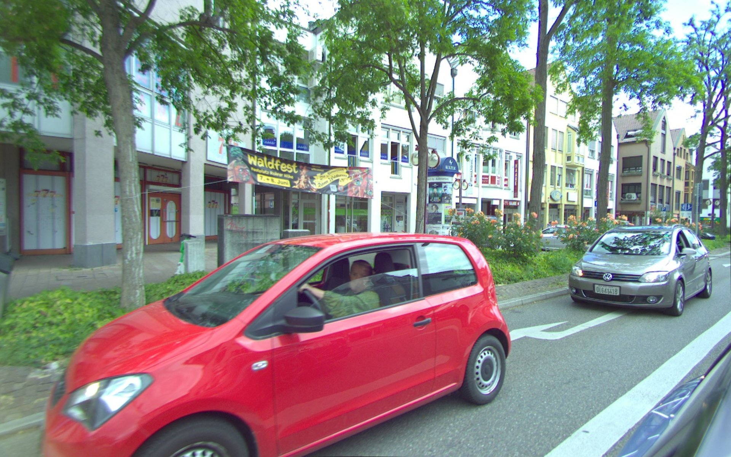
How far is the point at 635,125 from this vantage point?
49333 mm

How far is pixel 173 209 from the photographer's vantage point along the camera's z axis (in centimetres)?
1743

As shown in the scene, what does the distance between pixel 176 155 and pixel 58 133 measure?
381 centimetres

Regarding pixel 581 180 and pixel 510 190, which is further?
pixel 581 180

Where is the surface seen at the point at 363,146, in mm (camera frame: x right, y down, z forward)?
(136, -4425, 22311)

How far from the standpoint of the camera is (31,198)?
11.6m

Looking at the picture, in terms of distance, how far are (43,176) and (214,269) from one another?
1217 cm

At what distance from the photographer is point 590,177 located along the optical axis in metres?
41.2

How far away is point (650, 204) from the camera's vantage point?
46.2 m

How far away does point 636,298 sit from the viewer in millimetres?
6549

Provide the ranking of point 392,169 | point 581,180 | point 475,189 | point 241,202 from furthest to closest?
1. point 581,180
2. point 475,189
3. point 392,169
4. point 241,202

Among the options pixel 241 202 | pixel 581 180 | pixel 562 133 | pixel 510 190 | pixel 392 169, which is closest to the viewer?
pixel 241 202

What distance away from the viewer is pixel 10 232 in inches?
436

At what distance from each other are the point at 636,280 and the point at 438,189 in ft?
31.9

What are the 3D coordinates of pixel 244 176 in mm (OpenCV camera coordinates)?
(-1888, -748, 6126)

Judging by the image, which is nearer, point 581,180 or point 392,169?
point 392,169

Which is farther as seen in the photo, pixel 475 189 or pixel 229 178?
pixel 475 189

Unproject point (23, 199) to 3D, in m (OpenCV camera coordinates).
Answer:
(-10.22, -0.72, 11.43)

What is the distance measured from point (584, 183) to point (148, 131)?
40936mm

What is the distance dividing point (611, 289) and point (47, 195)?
15.3m

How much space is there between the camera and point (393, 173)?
23.1 m

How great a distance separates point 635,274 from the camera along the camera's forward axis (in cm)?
659

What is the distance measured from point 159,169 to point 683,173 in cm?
6823
